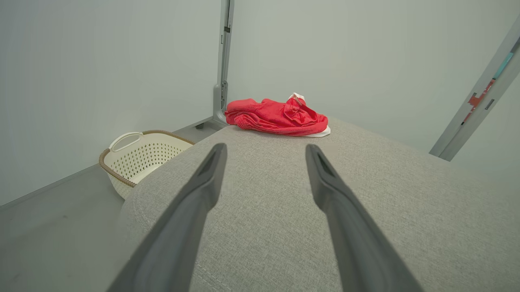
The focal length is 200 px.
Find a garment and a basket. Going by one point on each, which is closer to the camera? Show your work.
Garment: pixel (278, 116), depth ≈ 40.8 cm
Basket: pixel (137, 155), depth ≈ 71.0 cm
Depths: 40.8 < 71.0
Answer: garment
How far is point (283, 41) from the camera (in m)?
0.839
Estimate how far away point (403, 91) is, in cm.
68.8
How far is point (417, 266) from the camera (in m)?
0.215
